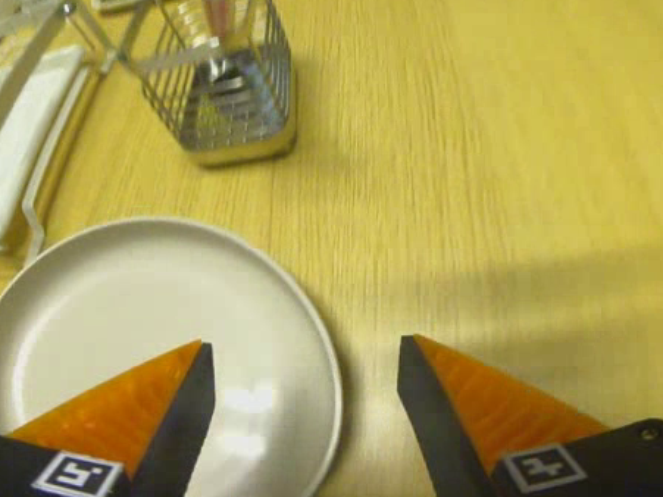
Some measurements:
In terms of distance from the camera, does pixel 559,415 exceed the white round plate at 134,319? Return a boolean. false
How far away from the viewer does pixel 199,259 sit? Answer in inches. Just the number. 9.8
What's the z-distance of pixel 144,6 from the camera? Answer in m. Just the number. 0.231
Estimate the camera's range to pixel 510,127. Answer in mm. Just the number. 251
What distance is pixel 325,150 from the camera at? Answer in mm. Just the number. 276
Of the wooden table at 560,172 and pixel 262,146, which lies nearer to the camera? wooden table at 560,172
